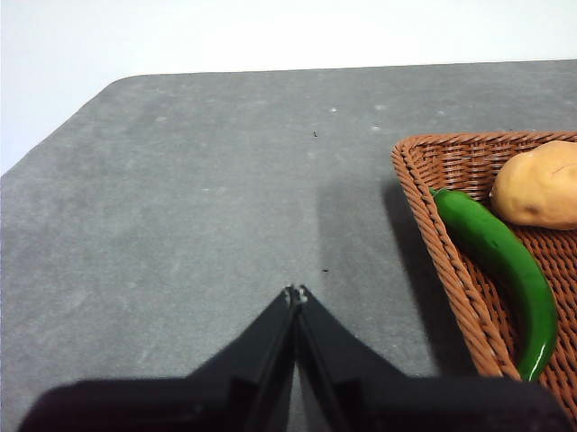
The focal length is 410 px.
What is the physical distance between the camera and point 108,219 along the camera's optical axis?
365 millimetres

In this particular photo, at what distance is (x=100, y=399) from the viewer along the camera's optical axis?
54mm

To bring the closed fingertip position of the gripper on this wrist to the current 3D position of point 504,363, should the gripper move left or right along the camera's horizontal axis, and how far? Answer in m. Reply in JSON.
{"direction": "right", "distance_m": 0.088}

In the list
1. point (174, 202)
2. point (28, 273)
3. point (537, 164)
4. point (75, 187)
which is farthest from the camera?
point (75, 187)

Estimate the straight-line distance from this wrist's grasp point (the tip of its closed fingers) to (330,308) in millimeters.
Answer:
155

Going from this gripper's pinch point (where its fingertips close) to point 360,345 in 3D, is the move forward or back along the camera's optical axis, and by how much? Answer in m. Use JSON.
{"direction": "back", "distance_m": 0.031}

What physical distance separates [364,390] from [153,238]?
313mm

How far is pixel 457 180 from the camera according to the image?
0.347 m

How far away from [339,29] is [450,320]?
0.570m

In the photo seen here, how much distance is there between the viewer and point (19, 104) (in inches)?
29.03

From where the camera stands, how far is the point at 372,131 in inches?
19.68

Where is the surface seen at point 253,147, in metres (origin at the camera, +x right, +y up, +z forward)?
(-0.048, 0.081, 0.477)

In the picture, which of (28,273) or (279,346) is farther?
(28,273)

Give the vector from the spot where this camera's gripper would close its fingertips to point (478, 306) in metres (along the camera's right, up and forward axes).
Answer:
(0.086, -0.013, 0.073)

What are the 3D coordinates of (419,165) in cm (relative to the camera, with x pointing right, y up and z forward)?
(10.1, 4.2, 33.2)

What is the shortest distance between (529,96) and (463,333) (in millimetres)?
513

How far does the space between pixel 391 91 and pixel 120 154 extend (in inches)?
15.48

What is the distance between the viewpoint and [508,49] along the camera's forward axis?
0.714 metres

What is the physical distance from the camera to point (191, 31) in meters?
0.682

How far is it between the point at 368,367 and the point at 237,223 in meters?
0.282

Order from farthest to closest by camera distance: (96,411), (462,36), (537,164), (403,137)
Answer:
(462,36) → (403,137) → (537,164) → (96,411)

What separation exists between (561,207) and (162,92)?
22.50 inches

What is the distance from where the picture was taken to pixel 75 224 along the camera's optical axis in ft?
1.181

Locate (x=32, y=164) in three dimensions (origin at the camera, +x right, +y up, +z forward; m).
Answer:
(-0.291, 0.058, 0.456)

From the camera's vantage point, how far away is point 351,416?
62mm

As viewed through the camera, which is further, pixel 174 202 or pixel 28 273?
pixel 174 202
